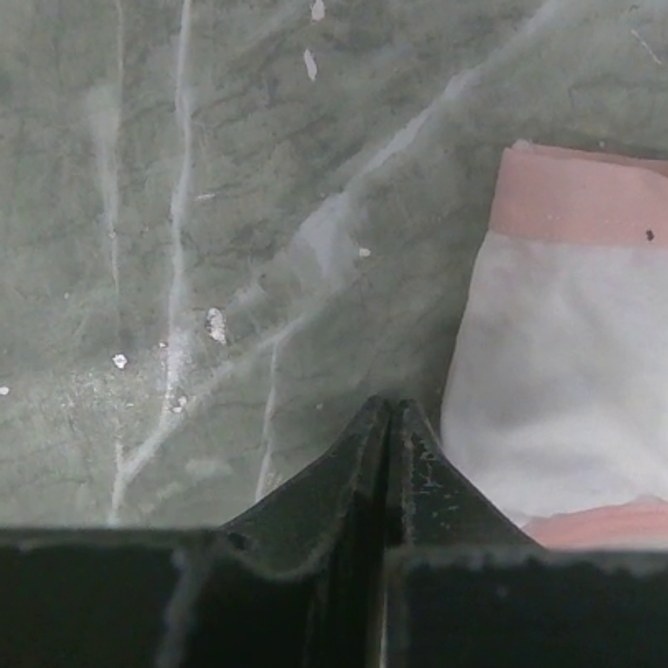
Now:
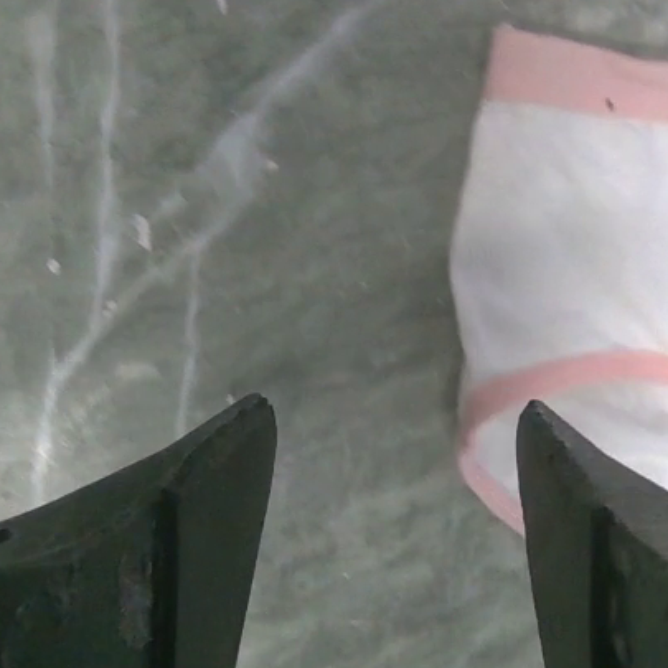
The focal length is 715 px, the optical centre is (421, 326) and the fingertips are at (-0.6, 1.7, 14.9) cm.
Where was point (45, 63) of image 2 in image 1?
[108, 143]
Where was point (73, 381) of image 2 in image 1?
[141, 476]
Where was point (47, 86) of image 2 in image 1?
[111, 168]
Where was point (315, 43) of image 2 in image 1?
[421, 112]
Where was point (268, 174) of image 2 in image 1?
[359, 261]
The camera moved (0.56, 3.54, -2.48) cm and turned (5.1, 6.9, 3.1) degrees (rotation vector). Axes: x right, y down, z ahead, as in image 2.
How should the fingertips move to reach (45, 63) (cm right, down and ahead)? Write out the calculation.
Same point in image 1: (108, 143)
Lens distortion: small
With the camera's turn undone = (108, 143) rotated by (-5.1, -6.9, -3.1) degrees = (-2, 220)
Parallax in y = 220 - 63 = 157 px
Pixels from centre = 220 - 326 = -106 px
Depth = (focal length × move down - pixels from centre × move ahead) / parallax = (715 × 3.54 - (-106) × (-2.48)) / 157 = (2531.1 - 262.88) / 157 = 2268.22 / 157 = 14.4 cm
Right of the camera = (x - centre x) × depth / focal length = (45 - 421) × 14.4 / 715 = -7.6 cm
Down from the camera = (y - centre y) × depth / focal length = (63 - 326) × 14.4 / 715 = -5.3 cm
Offset = (right, down, depth) - fingertips = (-7.6, -5.3, 14.4) - (-0.6, 1.7, 14.9) = (-7.0, -7.0, -0.5) cm
Between the fingers? no
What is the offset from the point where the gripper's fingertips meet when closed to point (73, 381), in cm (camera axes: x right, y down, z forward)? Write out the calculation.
Same point in image 1: (141, 476)
Lens distortion: small
With the camera's turn undone = (141, 476) rotated by (-5.1, -6.9, -3.1) degrees = (39, 574)
Parallax in y = 574 - 381 = 193 px
Pixels from centre = 574 - 326 = 248 px
Depth = (focal length × move down - pixels from centre × move ahead) / parallax = (715 × 3.54 - 248 × (-2.48)) / 193 = (2531.1 - (-615.04)) / 193 = 3146.14 / 193 = 16.3 cm
Right of the camera = (x - centre x) × depth / focal length = (73 - 421) × 16.3 / 715 = -7.9 cm
Down from the camera = (y - centre y) × depth / focal length = (381 - 326) × 16.3 / 715 = 1.3 cm
Offset = (right, down, depth) - fingertips = (-7.9, 1.3, 16.3) - (-0.6, 1.7, 14.9) = (-7.3, -0.4, 1.4) cm
Between the fingers? no
